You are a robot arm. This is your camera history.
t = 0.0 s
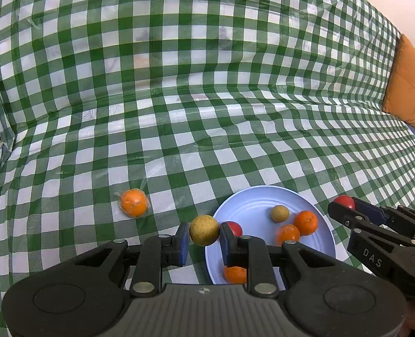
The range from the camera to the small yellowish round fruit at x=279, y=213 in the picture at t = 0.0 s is 0.282 m.
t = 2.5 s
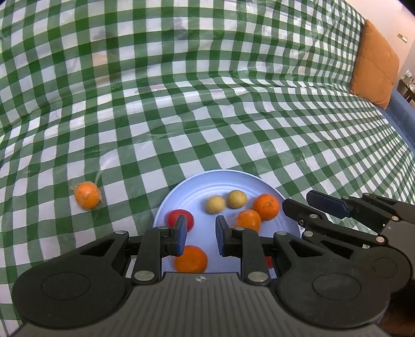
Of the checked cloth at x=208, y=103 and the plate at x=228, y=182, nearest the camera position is the plate.
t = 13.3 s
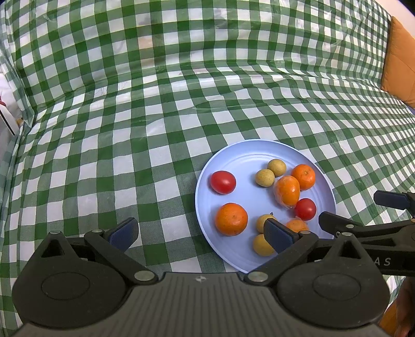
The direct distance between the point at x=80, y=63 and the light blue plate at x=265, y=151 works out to 0.449 m.
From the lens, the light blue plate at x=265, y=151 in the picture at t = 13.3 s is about 0.286 m away.
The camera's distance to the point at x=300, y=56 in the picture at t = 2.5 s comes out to 0.488 m.
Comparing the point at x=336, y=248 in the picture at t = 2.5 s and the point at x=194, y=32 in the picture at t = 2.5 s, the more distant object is the point at x=194, y=32 in the picture at t = 2.5 s.
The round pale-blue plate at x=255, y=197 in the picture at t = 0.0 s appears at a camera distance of 0.304 m.
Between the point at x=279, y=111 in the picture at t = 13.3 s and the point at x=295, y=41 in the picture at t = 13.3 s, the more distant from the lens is the point at x=295, y=41 in the picture at t = 13.3 s.
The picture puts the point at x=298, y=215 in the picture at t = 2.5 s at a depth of 0.158 m.
